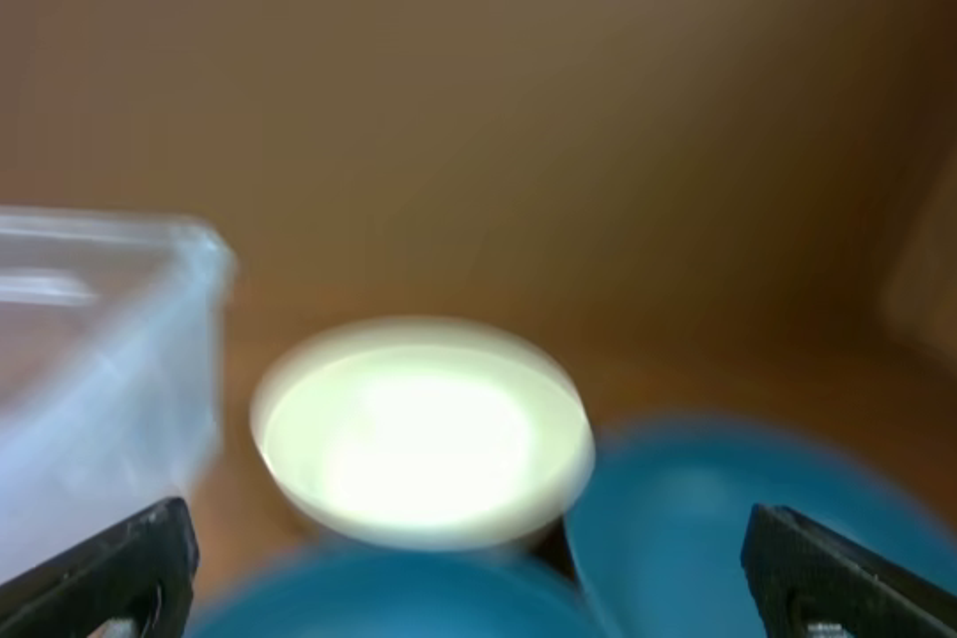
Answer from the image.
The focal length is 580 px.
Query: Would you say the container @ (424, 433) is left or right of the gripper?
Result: left
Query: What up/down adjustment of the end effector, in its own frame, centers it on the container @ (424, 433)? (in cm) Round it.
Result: down 17 centimeters
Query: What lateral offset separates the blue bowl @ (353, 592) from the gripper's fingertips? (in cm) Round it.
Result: left 6 centimeters
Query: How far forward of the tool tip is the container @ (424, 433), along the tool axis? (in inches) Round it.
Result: 10 inches
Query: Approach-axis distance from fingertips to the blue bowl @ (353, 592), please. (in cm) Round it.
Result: 11 centimeters
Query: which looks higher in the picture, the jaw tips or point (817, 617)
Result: the jaw tips
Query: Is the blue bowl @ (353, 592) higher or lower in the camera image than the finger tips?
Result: lower
